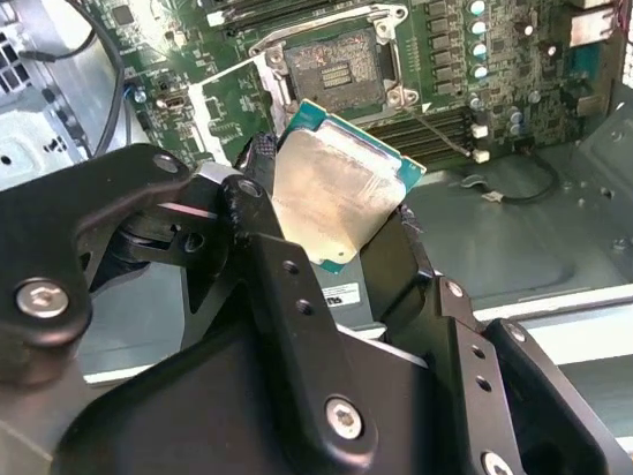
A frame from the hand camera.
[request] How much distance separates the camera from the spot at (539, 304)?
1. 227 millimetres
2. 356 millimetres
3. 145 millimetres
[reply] 1.
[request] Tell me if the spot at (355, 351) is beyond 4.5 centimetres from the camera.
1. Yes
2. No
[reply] 1.
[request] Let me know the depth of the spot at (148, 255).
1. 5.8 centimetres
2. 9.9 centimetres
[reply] 2.
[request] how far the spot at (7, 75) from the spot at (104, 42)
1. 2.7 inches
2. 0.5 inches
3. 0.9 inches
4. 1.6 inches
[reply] 1.
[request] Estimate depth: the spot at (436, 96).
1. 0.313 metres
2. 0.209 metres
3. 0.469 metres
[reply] 1.
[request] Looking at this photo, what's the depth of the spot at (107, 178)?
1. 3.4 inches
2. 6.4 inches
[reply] 1.
